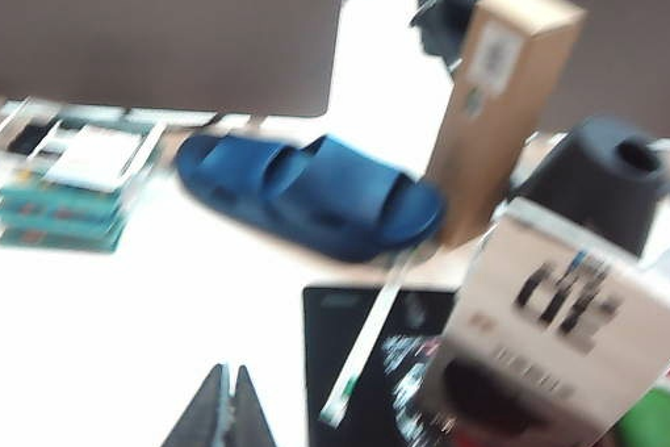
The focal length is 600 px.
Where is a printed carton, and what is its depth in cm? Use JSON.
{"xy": [561, 339], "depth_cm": 39.3}
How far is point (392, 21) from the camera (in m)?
1.10
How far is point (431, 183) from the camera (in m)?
0.67
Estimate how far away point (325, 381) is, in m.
0.56
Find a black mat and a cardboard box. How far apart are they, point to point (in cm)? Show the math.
Black mat: pixel (371, 371), depth ≈ 56.4 cm
Cardboard box: pixel (502, 108), depth ≈ 55.5 cm
Offset in the image plane ≈ 27.5 cm
Depth offset = 56.4 − 55.5 = 0.9 cm
Distance = √(offset in the image plane² + depth offset²) = √(27.5² + 0.9²) = 27.5 cm
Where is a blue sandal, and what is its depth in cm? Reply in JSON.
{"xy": [304, 196], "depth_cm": 63.3}
